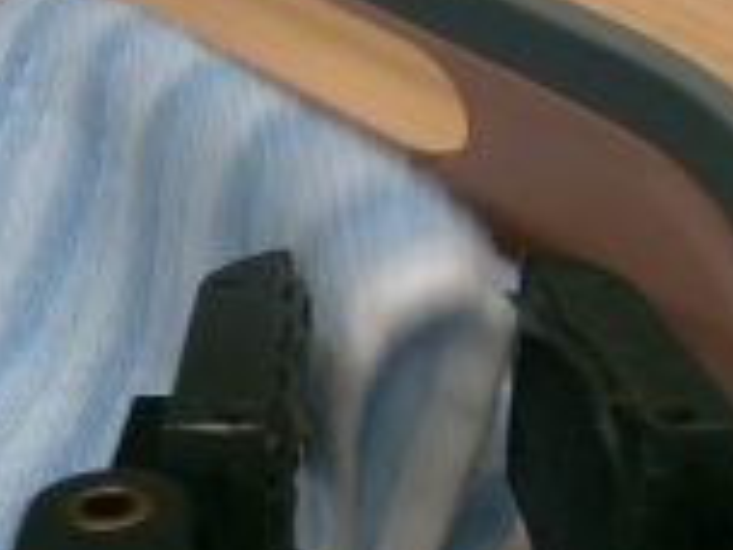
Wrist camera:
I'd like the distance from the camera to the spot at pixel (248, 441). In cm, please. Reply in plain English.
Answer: The z-distance from the camera to the spot at pixel (248, 441) is 7.5 cm.
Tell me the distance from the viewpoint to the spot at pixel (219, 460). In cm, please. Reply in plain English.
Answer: The spot at pixel (219, 460) appears at a camera distance of 7.5 cm.
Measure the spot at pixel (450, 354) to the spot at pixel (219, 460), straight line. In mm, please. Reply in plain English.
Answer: From the spot at pixel (450, 354) to the spot at pixel (219, 460) it is 40 mm.
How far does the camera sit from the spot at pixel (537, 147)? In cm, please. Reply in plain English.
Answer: Measured from the camera, the spot at pixel (537, 147) is 13.7 cm away.
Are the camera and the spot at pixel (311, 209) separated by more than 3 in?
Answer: yep
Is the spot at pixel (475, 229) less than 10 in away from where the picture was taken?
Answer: yep
